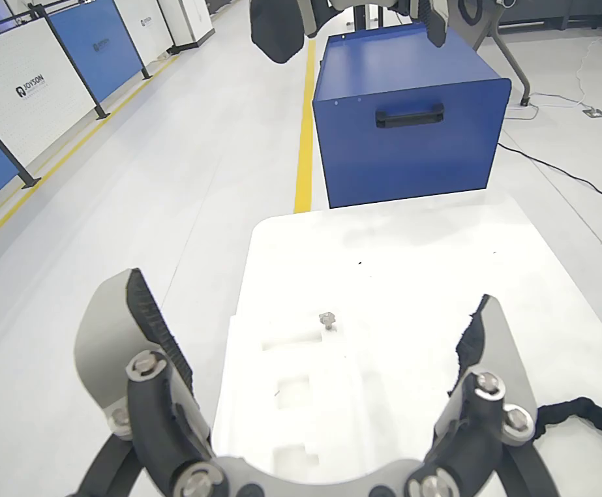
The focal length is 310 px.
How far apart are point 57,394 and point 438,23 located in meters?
1.70

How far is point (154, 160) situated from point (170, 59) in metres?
3.77

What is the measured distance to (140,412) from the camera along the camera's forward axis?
68 millimetres

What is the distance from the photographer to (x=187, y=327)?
1.37 meters

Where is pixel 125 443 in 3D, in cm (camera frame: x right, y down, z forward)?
(-4.3, 4.8, 7.3)

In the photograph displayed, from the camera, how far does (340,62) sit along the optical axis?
899 mm

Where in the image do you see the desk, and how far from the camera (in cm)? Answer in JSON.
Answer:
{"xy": [441, 244], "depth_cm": 61.3}

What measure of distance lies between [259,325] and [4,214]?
321.8cm

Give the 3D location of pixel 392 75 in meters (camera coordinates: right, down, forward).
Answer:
(0.212, -0.399, 0.739)

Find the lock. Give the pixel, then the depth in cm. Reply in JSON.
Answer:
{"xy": [327, 319], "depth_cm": 49.3}

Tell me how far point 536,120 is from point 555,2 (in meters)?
2.28

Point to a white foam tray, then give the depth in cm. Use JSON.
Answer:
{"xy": [239, 400], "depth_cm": 42.5}

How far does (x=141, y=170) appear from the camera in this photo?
2608 mm

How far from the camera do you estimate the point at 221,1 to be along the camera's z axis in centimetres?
625.5

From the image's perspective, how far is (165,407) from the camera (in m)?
0.07

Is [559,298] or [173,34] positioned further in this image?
[173,34]

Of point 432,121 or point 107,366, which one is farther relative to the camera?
point 432,121

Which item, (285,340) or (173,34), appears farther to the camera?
(173,34)

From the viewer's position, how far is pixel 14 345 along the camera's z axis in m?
1.50

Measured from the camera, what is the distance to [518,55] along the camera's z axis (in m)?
2.93
